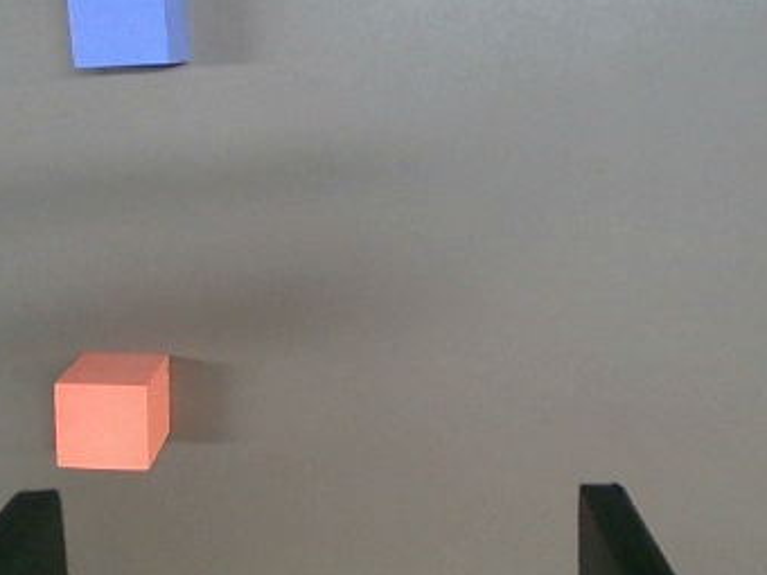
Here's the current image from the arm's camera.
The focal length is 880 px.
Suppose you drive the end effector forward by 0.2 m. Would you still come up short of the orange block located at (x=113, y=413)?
yes

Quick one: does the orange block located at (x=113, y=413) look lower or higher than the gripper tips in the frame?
In the frame, the orange block located at (x=113, y=413) appears higher than the gripper tips.

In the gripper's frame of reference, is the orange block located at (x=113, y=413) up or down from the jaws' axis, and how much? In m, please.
Move 0.138 m down.

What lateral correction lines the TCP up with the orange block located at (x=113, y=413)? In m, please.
Looks like 0.161 m to the left.

